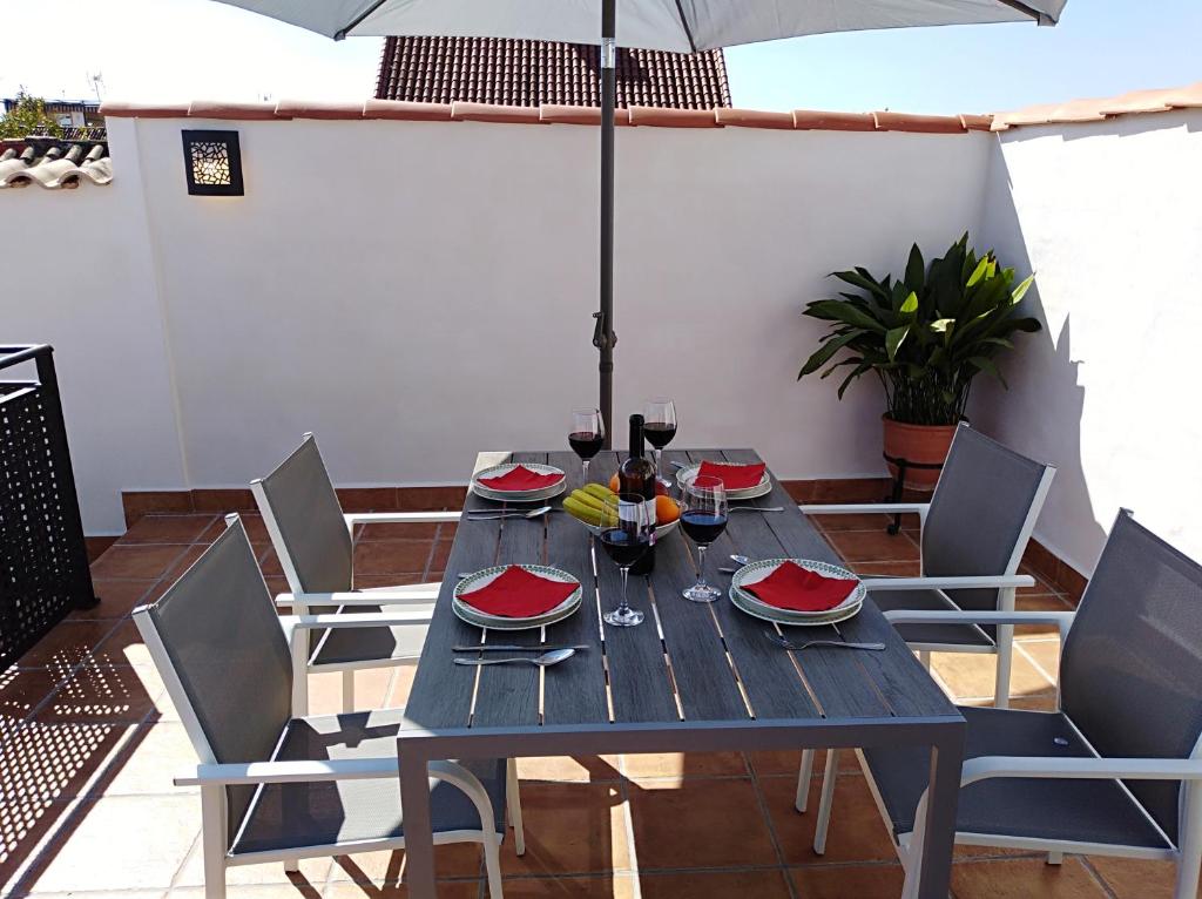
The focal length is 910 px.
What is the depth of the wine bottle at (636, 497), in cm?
187.9
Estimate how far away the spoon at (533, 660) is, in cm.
147.9
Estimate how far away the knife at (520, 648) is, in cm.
152.1
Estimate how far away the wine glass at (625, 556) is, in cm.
154.4
